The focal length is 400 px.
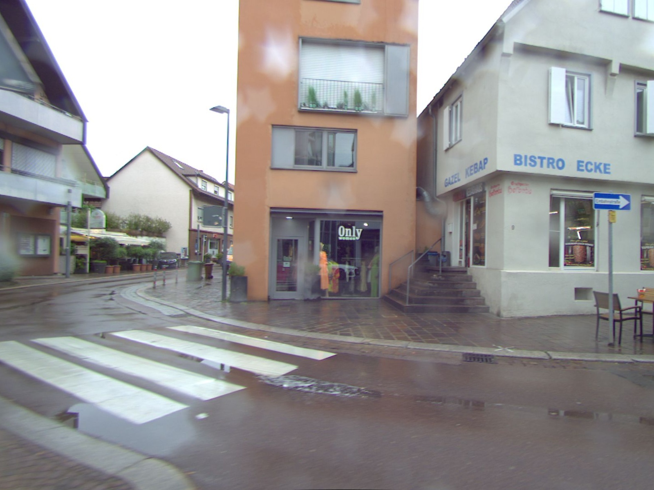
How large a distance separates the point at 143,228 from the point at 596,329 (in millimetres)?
35455

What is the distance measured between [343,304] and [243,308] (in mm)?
3266

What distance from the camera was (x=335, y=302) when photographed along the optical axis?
13435 millimetres

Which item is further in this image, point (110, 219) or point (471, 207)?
point (110, 219)

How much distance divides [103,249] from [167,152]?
18452 millimetres

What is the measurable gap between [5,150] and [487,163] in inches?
889

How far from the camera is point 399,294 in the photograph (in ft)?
37.9

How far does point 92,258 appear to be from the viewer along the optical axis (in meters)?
26.8

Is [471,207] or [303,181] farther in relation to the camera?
[303,181]

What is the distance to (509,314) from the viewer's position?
9.64 meters

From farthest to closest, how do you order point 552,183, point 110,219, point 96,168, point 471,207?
point 96,168
point 110,219
point 471,207
point 552,183

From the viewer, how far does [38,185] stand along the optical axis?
20546 millimetres

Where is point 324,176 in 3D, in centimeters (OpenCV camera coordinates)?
(-6, -218, 1328)

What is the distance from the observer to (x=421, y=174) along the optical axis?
50.5 ft

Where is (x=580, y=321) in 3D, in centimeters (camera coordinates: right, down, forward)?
(660, 191, 1017)

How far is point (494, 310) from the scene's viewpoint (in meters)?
9.68

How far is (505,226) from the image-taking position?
9.82 metres

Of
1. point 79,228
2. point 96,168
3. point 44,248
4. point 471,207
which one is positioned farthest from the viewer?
point 96,168

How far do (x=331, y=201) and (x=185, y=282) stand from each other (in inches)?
451

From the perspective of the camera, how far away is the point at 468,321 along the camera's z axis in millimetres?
10553

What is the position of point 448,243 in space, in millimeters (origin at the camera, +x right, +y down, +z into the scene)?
(4054, -32, 13265)

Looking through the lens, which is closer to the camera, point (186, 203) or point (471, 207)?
point (471, 207)

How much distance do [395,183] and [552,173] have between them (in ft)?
15.8
